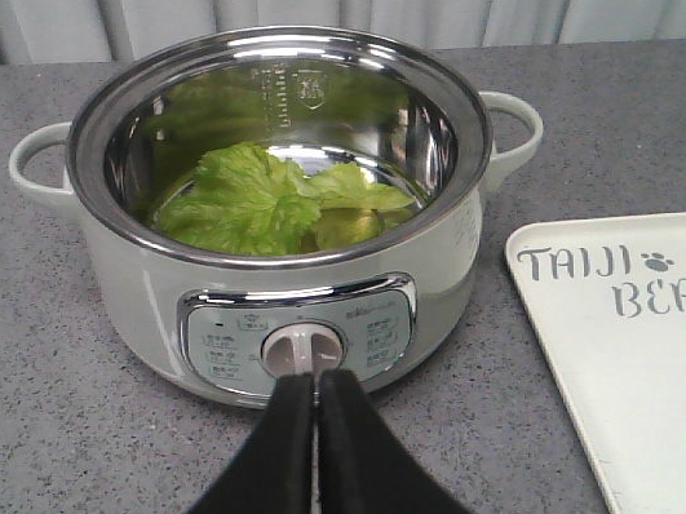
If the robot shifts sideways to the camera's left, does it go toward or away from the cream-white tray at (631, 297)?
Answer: Away from
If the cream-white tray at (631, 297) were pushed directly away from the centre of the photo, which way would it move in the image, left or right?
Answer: Right
